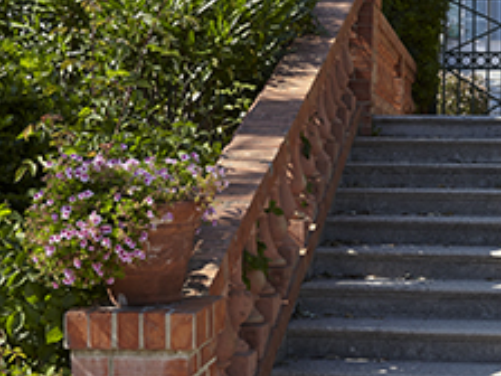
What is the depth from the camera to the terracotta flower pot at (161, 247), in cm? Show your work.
Edges: (195, 202), (129, 305)
Physical size across the line of sight ≈ 34.5 cm
Apparent size = √((195 − 129)² + (305 − 202)²) = 122 px
Focal length ≈ 890 px
Depth = focal length × physical size ÷ apparent size = 890 × 34.5 ÷ 122 = 251.7 cm
